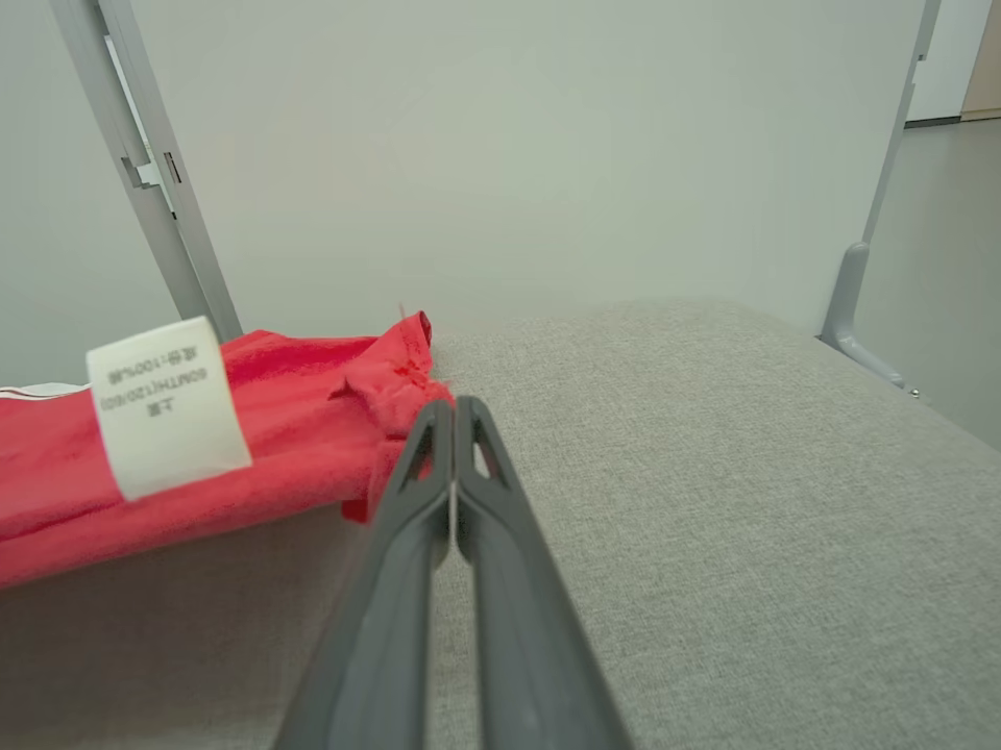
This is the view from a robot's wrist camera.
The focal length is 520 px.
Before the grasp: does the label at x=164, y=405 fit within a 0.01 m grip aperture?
No
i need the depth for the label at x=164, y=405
0.102 m
